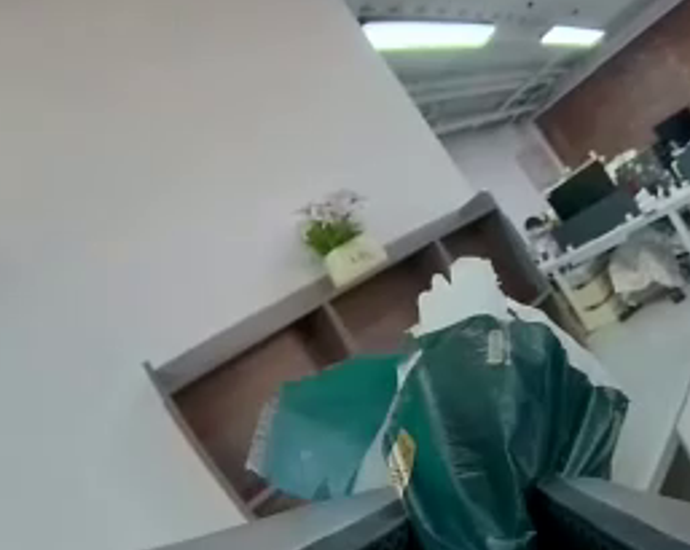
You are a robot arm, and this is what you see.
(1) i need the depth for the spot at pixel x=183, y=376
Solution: About 65.8 cm
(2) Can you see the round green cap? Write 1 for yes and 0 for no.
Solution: 0
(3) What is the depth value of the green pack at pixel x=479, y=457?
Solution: About 8.6 cm
